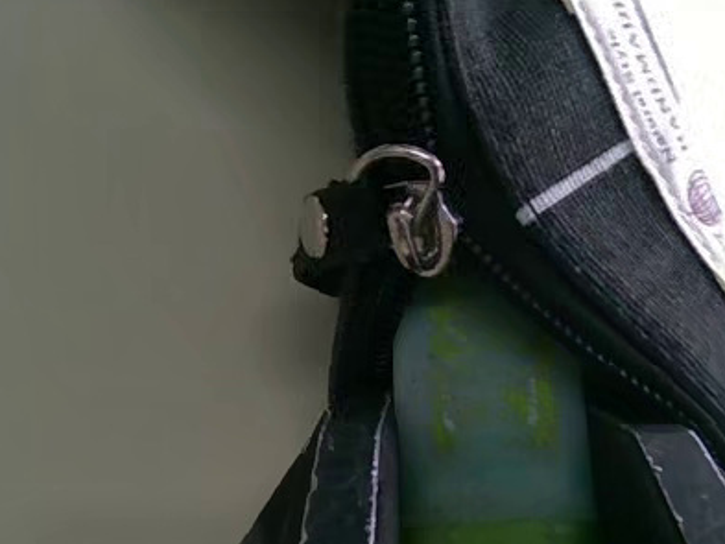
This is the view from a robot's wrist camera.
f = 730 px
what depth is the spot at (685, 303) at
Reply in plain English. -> 8.7 centimeters or so.
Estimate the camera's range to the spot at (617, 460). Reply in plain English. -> About 7.6 centimeters from the camera.
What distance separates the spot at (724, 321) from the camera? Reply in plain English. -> Approximately 8.9 centimeters.
